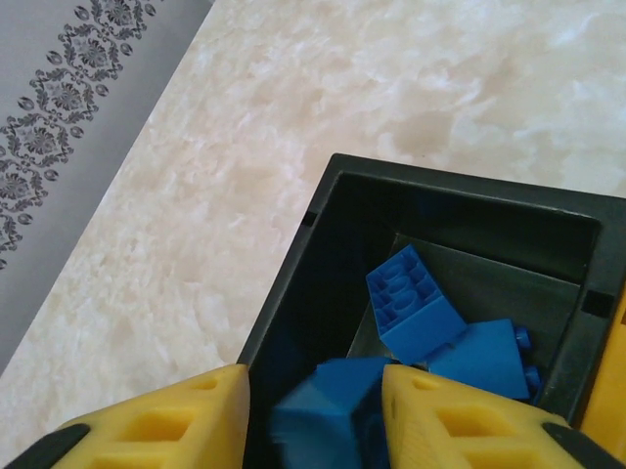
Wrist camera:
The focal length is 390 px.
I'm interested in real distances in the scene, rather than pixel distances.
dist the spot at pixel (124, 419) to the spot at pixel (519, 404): 0.07 meters
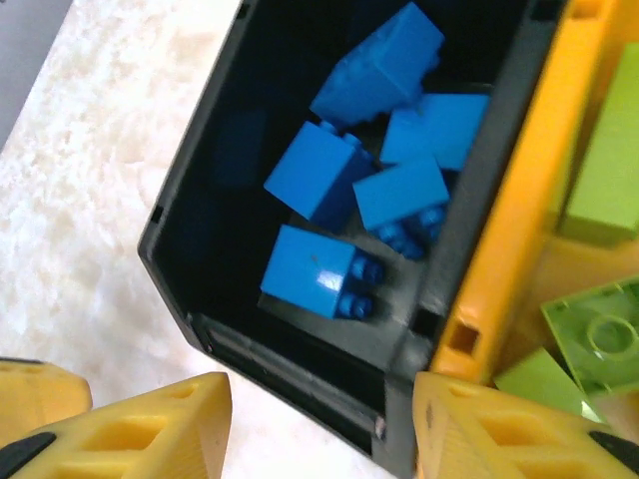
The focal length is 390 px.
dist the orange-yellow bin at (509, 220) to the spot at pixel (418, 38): 0.09 meters
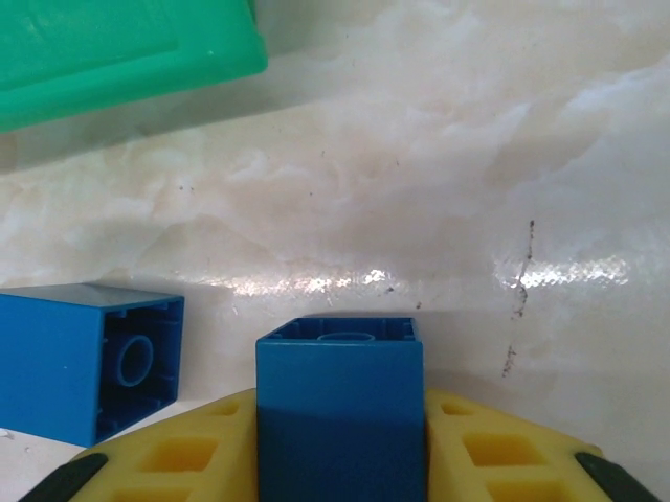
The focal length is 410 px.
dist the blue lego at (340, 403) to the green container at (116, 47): 0.09 meters
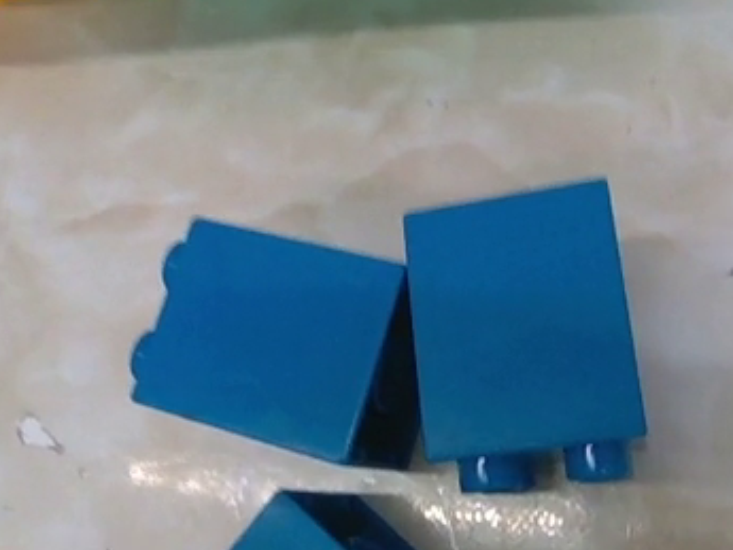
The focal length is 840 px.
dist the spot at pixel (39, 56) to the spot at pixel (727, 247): 0.16 meters
